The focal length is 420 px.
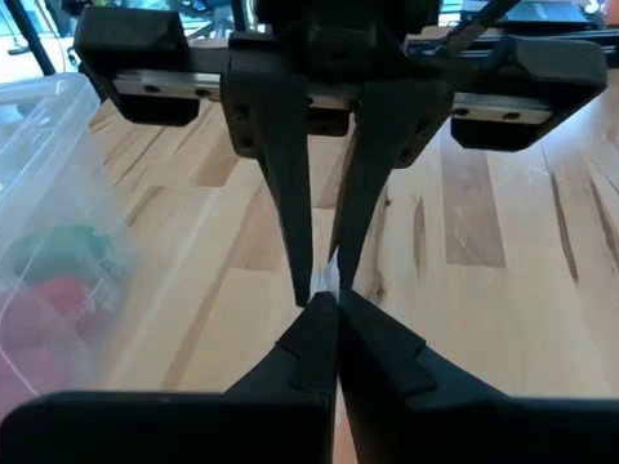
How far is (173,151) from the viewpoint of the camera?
20.06 inches

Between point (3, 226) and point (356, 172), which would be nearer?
point (356, 172)

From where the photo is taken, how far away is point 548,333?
292 millimetres

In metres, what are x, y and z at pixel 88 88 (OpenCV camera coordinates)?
(-0.155, -0.101, 0.283)

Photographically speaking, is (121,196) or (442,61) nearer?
(442,61)

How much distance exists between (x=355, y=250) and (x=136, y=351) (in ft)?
0.74

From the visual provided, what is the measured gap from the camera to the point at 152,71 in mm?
148

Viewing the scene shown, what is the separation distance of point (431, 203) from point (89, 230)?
0.30 meters

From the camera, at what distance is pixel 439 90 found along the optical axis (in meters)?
0.15

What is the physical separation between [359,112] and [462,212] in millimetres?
266

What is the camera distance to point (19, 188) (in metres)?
0.20

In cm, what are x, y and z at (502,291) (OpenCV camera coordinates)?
(14.4, 4.5, 31.9)

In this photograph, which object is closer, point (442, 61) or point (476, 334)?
point (442, 61)

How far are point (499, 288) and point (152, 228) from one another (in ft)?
1.03

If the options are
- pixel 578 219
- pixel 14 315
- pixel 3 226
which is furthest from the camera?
pixel 578 219

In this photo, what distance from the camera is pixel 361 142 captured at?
5.95 inches

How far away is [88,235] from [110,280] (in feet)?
0.14

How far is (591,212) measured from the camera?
0.37 meters

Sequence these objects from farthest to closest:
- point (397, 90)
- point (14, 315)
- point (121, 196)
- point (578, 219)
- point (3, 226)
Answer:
point (121, 196) > point (578, 219) > point (14, 315) > point (3, 226) > point (397, 90)

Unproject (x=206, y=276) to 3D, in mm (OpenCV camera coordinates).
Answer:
(-88, 38, 353)

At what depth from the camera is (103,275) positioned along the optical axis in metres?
0.33

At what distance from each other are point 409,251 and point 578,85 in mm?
217

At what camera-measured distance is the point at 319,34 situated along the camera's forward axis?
0.484ft
